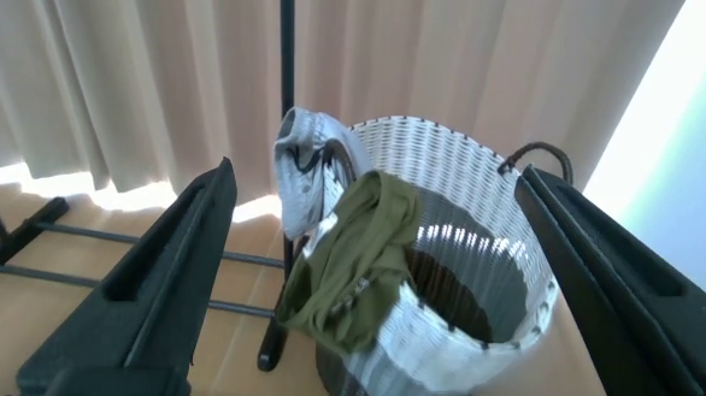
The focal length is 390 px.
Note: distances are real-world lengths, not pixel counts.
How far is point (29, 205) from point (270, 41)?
786mm

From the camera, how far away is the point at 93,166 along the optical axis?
3.537ft

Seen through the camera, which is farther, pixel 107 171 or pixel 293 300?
pixel 107 171

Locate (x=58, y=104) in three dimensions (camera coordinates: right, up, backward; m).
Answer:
(-0.749, 0.239, -0.979)

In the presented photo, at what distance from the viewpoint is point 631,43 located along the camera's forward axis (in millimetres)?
773

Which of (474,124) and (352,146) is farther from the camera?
(474,124)

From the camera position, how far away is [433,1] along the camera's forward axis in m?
0.83

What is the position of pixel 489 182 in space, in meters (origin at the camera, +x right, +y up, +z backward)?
(0.212, 0.024, -0.607)

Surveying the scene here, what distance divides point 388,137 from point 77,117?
32.20 inches

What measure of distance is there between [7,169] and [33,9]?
1.649ft

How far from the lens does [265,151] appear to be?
1.06 m

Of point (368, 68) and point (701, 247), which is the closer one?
point (701, 247)

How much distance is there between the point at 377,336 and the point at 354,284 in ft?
0.32

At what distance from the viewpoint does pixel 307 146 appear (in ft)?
1.65

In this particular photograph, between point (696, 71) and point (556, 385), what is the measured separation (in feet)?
2.09

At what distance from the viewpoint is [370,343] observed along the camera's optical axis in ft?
1.59

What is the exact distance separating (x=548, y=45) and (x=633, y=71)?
0.576 ft

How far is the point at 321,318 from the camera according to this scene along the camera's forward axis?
0.42 m

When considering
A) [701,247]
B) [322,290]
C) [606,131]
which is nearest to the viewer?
[322,290]

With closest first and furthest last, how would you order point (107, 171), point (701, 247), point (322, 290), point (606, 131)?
point (322, 290) → point (701, 247) → point (606, 131) → point (107, 171)

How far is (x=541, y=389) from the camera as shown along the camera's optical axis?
754mm

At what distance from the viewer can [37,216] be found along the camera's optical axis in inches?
37.97

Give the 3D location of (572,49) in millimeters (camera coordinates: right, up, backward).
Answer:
(476, 320, -841)
